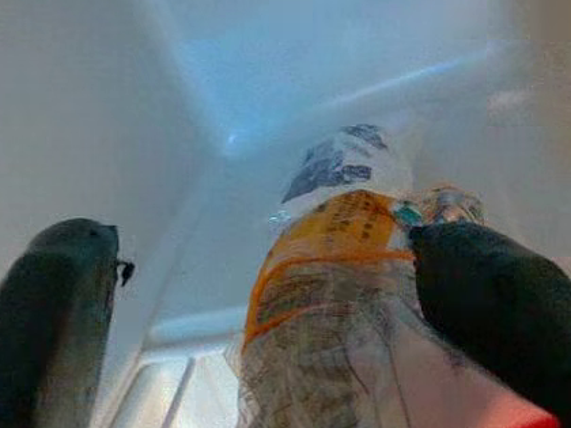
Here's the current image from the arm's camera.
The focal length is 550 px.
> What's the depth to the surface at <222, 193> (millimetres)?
298 millimetres
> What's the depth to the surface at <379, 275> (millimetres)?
96 millimetres
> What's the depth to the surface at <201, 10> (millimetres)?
282 millimetres
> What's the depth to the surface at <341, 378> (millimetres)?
75 millimetres
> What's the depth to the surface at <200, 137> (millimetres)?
313 millimetres
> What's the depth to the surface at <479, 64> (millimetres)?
274 millimetres
